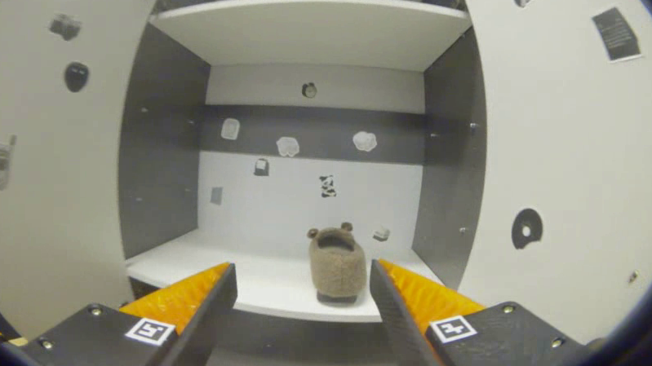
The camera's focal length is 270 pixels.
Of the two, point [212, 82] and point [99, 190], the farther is point [212, 82].
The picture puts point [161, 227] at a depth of 421mm.
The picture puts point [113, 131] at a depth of 255mm.
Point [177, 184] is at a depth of 468mm.
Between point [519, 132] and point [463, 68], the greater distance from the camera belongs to point [463, 68].
